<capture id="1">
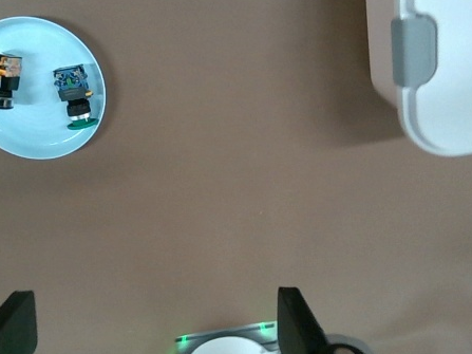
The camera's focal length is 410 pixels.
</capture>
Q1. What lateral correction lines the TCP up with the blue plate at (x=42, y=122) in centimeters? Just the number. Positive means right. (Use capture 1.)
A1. -18

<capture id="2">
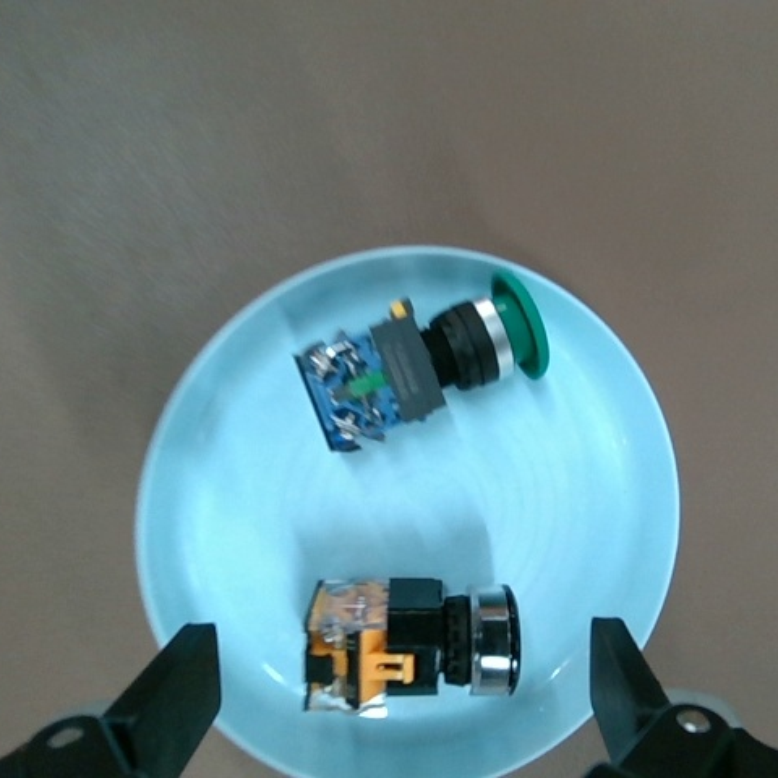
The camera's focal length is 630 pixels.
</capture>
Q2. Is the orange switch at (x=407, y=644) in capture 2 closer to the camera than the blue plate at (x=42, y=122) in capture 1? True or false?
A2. True

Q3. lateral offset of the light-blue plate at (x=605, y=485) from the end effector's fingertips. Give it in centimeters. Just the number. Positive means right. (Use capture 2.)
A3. 7

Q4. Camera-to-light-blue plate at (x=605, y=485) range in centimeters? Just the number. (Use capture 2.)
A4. 24

